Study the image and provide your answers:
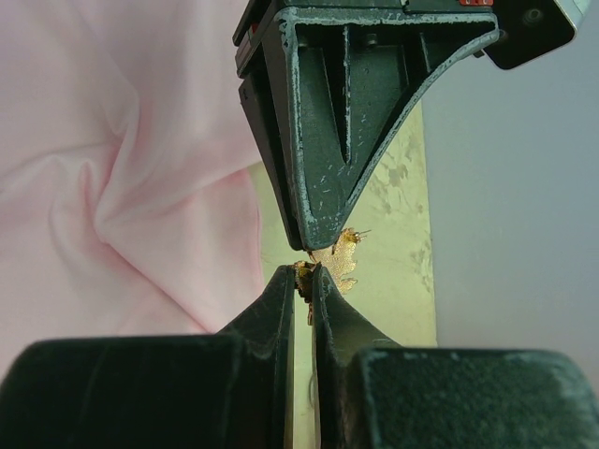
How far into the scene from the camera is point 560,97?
1.412 feet

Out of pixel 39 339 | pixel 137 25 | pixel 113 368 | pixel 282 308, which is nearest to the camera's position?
pixel 113 368

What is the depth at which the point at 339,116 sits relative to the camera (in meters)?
0.139

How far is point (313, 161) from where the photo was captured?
0.137 m

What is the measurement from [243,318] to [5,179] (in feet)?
0.727

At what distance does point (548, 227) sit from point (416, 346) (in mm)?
501

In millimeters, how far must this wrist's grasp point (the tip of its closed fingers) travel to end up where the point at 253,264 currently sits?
199

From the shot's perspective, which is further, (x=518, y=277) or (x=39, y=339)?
(x=518, y=277)

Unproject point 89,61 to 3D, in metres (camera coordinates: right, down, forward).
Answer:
(-0.153, -0.119, 0.255)

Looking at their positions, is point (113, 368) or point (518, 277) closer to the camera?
point (113, 368)

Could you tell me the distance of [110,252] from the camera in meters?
0.262

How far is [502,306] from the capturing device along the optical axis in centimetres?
48.9

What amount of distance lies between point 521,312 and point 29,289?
518 mm

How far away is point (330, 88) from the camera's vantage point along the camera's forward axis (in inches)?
5.44

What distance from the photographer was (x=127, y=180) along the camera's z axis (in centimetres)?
24.3

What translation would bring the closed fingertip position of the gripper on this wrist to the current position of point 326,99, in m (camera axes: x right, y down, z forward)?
(0.009, -0.067, -0.011)

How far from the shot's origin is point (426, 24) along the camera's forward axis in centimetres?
13.9

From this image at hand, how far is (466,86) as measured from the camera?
514mm

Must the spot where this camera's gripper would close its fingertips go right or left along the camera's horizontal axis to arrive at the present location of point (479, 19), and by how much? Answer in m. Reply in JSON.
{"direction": "right", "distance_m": 0.072}

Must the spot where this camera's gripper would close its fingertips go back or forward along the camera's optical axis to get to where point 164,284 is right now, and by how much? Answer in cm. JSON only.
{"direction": "forward", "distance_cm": 12.1}

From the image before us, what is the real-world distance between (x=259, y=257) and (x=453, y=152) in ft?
1.141

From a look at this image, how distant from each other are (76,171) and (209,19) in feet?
0.573

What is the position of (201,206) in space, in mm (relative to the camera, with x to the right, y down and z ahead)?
(-89, -20, 312)

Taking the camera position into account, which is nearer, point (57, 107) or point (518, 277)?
point (57, 107)

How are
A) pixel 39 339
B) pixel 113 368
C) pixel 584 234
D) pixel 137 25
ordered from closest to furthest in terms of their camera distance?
1. pixel 113 368
2. pixel 39 339
3. pixel 137 25
4. pixel 584 234

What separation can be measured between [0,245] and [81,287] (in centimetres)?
5.2

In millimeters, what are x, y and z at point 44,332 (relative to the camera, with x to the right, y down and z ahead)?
(-168, 65, 232)
